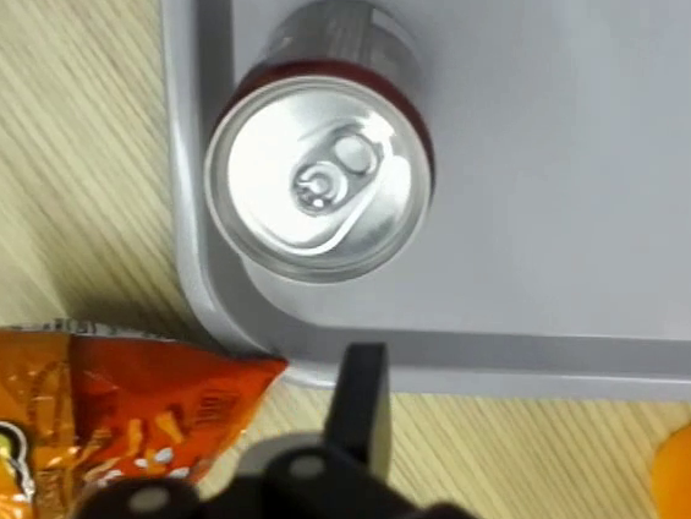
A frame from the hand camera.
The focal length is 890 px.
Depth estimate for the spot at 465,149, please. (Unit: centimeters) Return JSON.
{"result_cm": 32.2}
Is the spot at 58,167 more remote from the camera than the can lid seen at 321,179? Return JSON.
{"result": true}
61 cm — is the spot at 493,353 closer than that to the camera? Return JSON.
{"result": true}
